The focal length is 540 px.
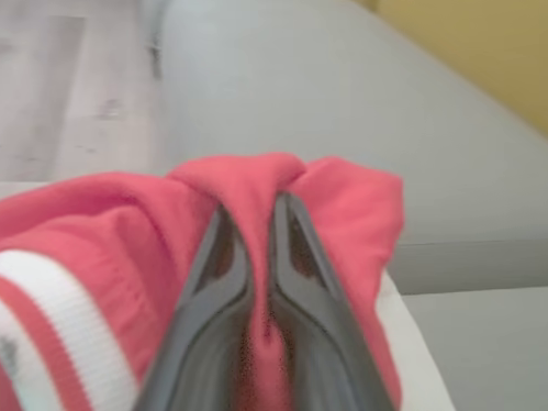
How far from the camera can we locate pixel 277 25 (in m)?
1.132

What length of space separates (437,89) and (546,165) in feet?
0.816

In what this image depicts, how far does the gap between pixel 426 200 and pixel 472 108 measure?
34.1 centimetres

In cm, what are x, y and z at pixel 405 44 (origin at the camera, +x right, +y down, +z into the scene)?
(29.7, -36.2, 119.1)

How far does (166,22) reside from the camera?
132.1 centimetres

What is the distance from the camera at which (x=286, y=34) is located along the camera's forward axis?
3.566 ft

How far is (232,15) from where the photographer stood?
1147 millimetres

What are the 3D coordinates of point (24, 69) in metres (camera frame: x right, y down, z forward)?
(-0.778, -0.424, 1.626)

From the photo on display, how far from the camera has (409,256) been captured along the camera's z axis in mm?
611

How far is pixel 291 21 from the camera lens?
3.871 feet

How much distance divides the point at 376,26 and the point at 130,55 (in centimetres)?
96.9

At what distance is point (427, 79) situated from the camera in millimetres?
990

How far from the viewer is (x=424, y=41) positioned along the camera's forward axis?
131.4 cm

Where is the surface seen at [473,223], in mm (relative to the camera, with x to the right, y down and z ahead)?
(238, 21, 646)

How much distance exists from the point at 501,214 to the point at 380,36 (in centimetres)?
65.9

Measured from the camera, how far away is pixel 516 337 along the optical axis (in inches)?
17.31
